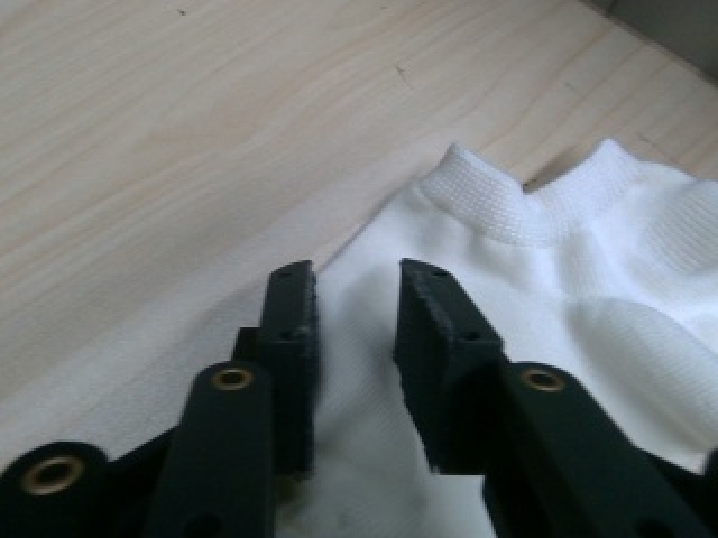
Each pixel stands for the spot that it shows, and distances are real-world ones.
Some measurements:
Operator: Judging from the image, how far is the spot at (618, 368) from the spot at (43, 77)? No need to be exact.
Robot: It's about 17 centimetres.
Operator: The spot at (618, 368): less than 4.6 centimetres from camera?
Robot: No
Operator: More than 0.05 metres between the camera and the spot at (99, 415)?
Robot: Yes
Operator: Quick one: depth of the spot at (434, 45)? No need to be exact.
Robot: Depth: 15 centimetres.
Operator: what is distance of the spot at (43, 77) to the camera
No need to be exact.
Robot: I'd estimate 14 centimetres.
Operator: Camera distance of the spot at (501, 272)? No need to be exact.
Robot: Maybe 12 centimetres.
